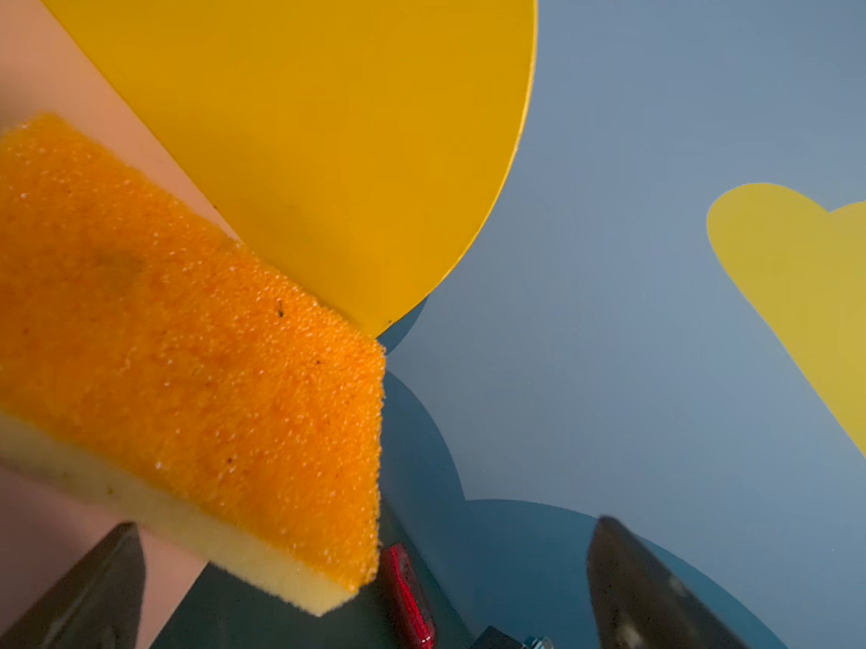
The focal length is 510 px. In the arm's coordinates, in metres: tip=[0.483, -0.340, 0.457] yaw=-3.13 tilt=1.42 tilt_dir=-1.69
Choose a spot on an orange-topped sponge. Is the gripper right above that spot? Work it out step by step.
Orange-topped sponge: pixel (50, 311)
Where the gripper would land: (272, 600)
Error right in the image ≈ -0.064 m
Error up in the image ≈ 0.032 m
Image right, in the arm's axes = (cos(yaw), sin(yaw)) = (cos(-3.13), sin(-3.13)) = (-1.000, -0.012)
Image up, in the arm's axes = (-sin(yaw), cos(yaw)) = (0.012, -1.000)
Move = error right * image right + error up * image up = -0.064 * (-1.000, -0.012) + 0.032 * (0.012, -1.000) = (0.064, -0.031) m
Target = tip + move = (0.483, -0.340) + (0.064, -0.031) = (0.547, -0.371) m
Length of the move = sqrt(0.064^2 + (-0.031)^2) = 0.071 m
Lined up (within 0.02 m)? 0.071 >= 0.02, so no
